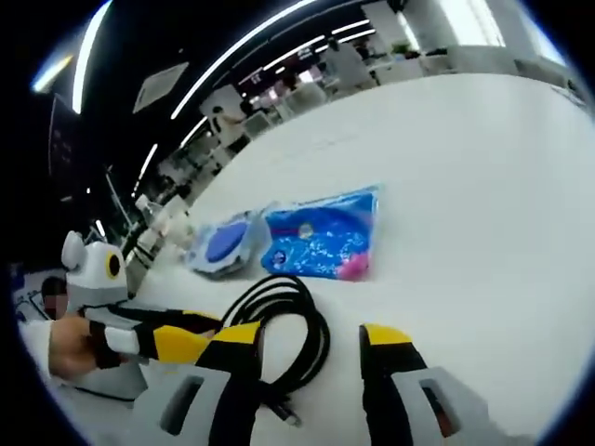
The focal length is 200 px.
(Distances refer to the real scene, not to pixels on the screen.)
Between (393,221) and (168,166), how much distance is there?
16.400ft

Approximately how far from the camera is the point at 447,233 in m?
0.135

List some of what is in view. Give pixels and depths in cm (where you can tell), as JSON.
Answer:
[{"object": "wipes pack", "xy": [223, 243], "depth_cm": 28.8}, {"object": "cable", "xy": [279, 284]}, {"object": "packet", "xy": [325, 240], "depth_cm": 19.5}]

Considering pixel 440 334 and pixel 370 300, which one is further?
pixel 370 300

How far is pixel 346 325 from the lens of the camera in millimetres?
133

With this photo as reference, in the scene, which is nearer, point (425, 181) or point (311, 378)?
point (311, 378)

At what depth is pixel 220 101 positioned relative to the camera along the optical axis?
128.60 inches

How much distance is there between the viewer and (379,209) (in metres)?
0.195

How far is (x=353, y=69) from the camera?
73.18 inches

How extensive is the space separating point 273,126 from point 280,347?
3.072 meters

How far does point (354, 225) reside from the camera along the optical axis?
0.595ft

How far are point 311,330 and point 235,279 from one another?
145 millimetres

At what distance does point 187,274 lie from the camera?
0.329 metres

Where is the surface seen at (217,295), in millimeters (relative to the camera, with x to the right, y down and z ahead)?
(-122, 88, 237)

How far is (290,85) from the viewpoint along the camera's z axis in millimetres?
2015

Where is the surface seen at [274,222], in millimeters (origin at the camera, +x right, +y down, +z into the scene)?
(-37, -10, 221)

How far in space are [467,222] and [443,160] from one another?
0.348 ft

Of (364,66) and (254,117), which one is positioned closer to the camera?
(364,66)
